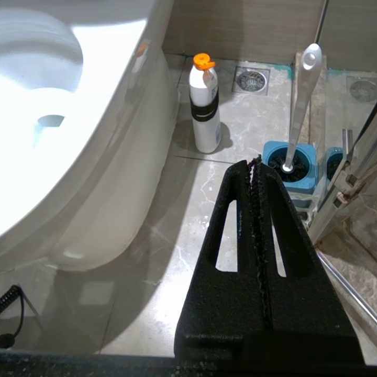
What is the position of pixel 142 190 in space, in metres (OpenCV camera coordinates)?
(-0.098, 0.004, 0.729)

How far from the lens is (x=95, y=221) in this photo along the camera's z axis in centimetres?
59.1

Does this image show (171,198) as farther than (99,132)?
Yes

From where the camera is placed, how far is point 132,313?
2.250 ft

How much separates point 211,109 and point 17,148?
0.367 metres

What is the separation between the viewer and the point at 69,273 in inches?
29.15

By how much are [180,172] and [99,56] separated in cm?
39.4

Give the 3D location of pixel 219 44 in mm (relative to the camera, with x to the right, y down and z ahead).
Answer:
(86, -397, 921)

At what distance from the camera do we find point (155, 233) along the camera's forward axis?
75.4cm

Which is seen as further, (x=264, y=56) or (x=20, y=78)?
(x=264, y=56)

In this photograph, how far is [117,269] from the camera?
72.9 cm

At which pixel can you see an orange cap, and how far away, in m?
[203, 62], 0.596 m

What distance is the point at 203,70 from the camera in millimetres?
608

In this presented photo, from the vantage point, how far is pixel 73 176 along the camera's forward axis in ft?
1.304

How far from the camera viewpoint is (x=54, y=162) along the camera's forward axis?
1.260ft

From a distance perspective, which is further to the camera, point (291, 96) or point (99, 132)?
point (291, 96)

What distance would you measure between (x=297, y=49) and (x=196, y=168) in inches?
16.81

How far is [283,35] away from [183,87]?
29.7 centimetres
